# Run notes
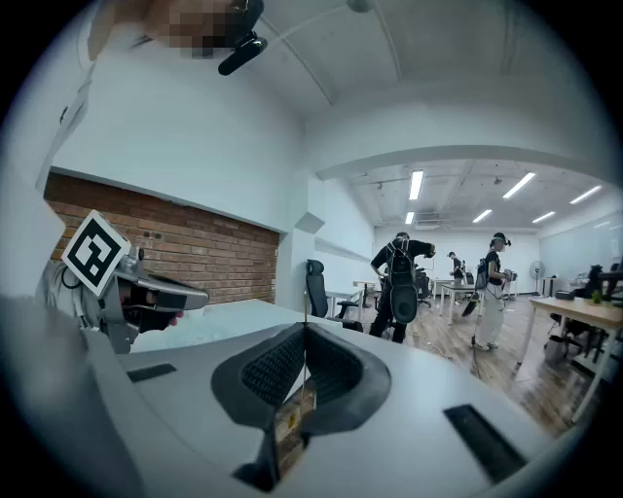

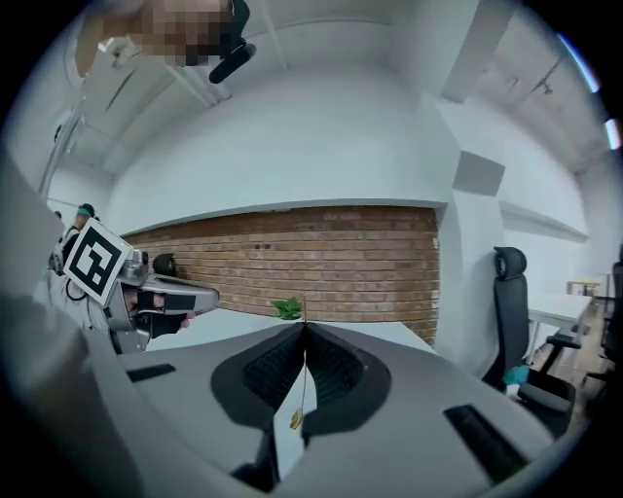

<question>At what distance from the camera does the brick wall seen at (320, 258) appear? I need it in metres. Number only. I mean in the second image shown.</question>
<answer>0.84</answer>
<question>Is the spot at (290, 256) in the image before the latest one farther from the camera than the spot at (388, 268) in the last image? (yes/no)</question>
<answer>yes</answer>
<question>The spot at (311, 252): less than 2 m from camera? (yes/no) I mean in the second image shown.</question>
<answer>yes</answer>
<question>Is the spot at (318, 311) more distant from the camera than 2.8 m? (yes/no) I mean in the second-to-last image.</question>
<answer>no</answer>
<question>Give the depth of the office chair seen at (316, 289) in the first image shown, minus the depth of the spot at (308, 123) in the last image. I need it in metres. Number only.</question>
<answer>0.72</answer>
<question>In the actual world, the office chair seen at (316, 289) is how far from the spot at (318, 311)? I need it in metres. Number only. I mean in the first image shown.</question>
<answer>0.23</answer>
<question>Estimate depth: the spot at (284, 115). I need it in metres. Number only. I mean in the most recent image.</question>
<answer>0.83</answer>
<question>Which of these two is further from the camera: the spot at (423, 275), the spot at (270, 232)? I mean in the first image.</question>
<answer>spot at (423, 275)</answer>
